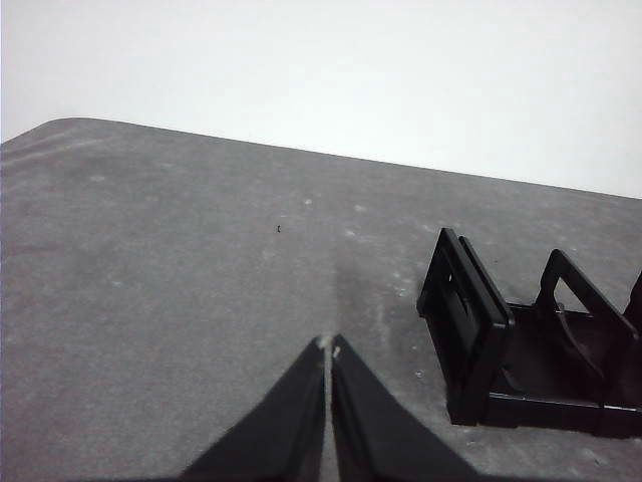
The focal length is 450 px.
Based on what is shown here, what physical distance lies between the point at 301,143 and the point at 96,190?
1.074ft

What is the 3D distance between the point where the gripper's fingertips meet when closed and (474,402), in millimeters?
190

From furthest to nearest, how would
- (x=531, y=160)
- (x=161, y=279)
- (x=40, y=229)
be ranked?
(x=531, y=160) > (x=40, y=229) > (x=161, y=279)

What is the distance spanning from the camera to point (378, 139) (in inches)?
28.48

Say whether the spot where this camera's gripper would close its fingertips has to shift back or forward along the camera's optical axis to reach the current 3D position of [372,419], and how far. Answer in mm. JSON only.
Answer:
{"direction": "back", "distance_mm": 42}

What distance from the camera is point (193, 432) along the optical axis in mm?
251

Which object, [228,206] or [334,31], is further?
[334,31]

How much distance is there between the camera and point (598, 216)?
0.660m

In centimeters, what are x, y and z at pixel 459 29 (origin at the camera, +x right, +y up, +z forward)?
(18.6, 30.0, 64.8)

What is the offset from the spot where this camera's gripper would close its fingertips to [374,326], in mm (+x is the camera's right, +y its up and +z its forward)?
(35, -37, 233)

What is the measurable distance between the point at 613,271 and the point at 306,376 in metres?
0.525

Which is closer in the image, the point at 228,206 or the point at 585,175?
the point at 228,206

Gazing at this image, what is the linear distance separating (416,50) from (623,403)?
1.754 ft

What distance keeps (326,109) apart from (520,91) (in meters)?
0.292

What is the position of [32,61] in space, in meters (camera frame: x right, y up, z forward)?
(-0.437, 0.266, 0.673)

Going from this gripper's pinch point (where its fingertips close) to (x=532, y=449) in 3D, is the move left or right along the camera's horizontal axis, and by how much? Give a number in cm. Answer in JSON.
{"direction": "right", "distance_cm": 12.2}

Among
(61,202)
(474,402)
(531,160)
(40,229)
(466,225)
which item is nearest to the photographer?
(474,402)

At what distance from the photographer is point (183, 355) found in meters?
0.300

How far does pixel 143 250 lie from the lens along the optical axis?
15.93 inches

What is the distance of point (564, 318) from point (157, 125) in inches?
24.64

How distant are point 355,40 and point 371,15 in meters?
0.039

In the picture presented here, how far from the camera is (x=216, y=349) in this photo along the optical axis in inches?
12.17

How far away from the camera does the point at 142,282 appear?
36.4 cm

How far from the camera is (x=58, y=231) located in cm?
41.2

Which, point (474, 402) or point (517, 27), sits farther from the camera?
point (517, 27)

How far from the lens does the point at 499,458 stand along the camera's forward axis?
26.7 cm

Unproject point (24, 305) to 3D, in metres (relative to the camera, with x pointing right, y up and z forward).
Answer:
(-0.213, -0.045, 0.321)
